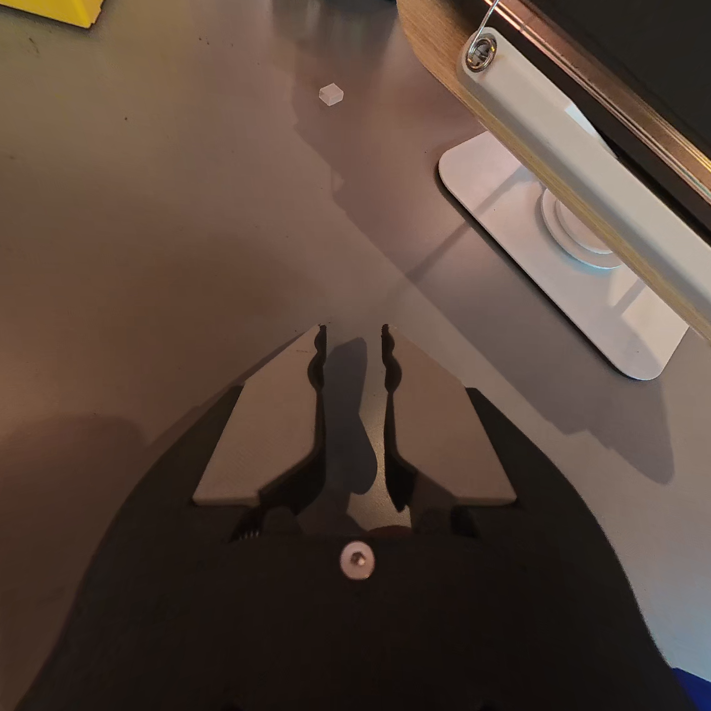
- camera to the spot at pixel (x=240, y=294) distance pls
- approximately 163 mm
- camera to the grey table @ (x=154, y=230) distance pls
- approximately 163 mm
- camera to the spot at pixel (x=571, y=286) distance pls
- approximately 220 mm
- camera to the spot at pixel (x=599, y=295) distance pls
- approximately 223 mm
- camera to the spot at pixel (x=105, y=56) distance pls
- approximately 191 mm
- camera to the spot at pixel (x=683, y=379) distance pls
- approximately 221 mm
